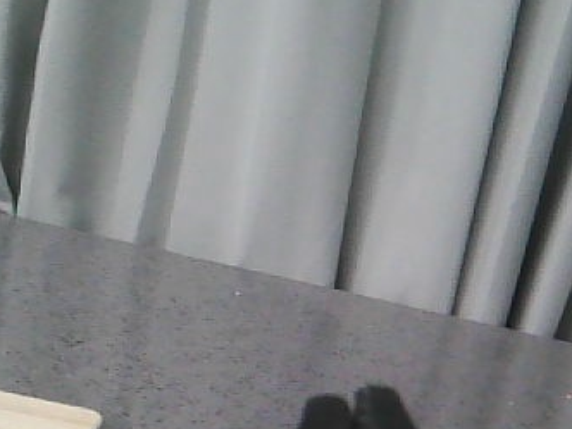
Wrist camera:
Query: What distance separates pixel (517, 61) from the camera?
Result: ~70.4 cm
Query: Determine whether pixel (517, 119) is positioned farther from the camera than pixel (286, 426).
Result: Yes
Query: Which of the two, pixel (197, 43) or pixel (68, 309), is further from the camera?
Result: Pixel (197, 43)
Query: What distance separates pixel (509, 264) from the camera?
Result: ~74.6 cm
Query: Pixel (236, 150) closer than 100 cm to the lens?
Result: Yes
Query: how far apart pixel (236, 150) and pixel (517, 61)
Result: ~25.7 cm
